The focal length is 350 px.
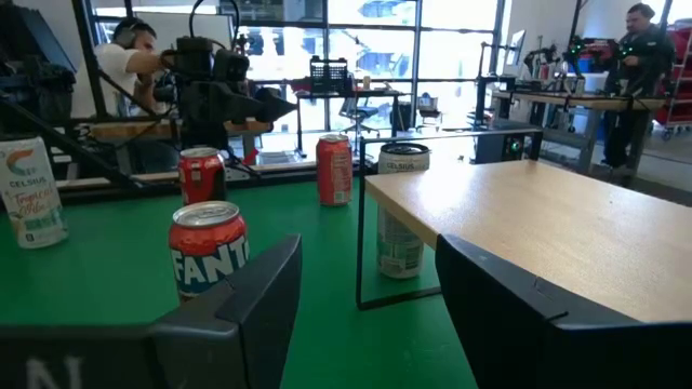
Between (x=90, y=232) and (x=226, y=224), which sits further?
(x=90, y=232)

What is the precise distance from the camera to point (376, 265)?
43.5 cm

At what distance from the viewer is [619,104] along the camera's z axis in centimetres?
283.3

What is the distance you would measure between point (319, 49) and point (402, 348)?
3945 millimetres

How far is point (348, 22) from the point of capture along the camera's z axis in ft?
12.556

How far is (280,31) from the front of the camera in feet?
12.127

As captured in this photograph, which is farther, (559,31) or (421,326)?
(559,31)

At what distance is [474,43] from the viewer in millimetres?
4195

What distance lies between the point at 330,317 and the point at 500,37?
4754mm

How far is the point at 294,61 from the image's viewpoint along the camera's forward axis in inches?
149.65

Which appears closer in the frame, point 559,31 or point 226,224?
point 226,224

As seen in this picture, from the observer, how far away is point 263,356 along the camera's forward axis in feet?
0.228

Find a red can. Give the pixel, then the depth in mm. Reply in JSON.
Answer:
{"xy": [209, 254], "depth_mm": 297}

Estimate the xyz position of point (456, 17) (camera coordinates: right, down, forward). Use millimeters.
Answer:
(1306, -2071, 4078)

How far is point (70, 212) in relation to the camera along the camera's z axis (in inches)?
23.95

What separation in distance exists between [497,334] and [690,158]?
14.488 feet

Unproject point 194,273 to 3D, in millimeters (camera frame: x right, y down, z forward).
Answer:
(-129, 67, 298)

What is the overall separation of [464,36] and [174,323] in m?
4.746
